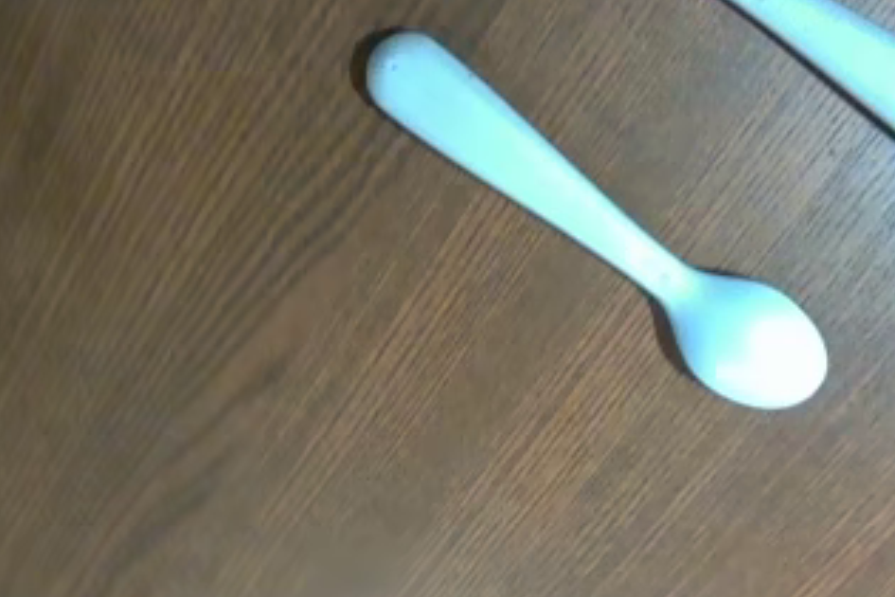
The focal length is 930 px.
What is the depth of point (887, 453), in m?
0.28
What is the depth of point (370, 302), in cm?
26.5
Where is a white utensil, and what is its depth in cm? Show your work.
Position in the image: (748, 339)
Edge pixels: (371, 68), (815, 390)
Size in pixels = √((815 − 371)² + (390 − 68)²) = 548 px
Actual size ≈ 15.5 cm
Distance = focal length × actual size / size in pixels = 930 × 15.5 / 548 = 26.3 cm
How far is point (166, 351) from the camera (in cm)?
27.1
